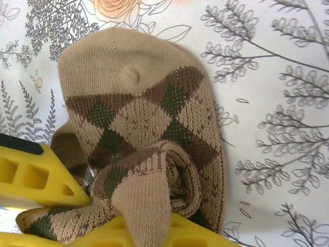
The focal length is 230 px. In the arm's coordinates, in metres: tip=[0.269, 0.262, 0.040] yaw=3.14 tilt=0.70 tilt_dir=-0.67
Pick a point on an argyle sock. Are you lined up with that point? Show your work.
Argyle sock: at (131, 87)
Going straight down, the gripper lands at: (177, 207)
Offset right in the image ≈ -0.015 m
Offset up in the image ≈ 0.060 m
Image right, in the arm's axes = (cos(yaw), sin(yaw)) = (cos(3.14), sin(3.14)) = (-1.000, 0.002)
Image up, in the arm's axes = (-sin(yaw), cos(yaw)) = (-0.002, -1.000)
Move = offset right × image right + offset up × image up = -0.015 × (-1.000, 0.002) + 0.060 × (-0.002, -1.000) = (0.015, -0.060) m
New position = tip + move = (0.269, 0.262) + (0.015, -0.060) = (0.284, 0.202) m
Distance to move = √(0.015² + (-0.060)²) = 0.062 m
Lined up (within 0.02 m)? 0.062 ≥ 0.02, so no
